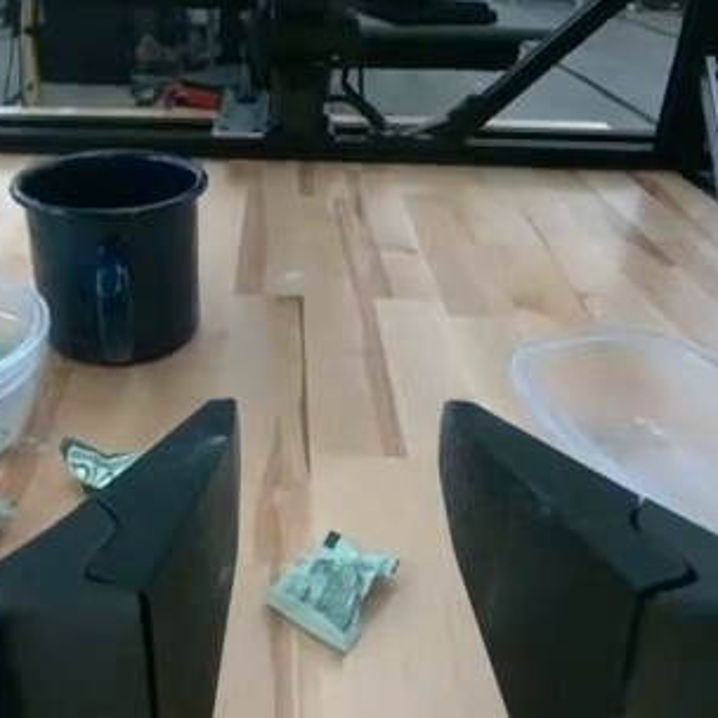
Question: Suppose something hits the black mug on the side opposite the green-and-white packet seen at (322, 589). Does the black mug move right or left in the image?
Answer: right

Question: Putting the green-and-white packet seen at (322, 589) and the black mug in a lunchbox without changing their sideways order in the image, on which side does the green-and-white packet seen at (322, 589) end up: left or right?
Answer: right

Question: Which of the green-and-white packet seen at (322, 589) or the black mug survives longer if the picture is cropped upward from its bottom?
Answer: the black mug

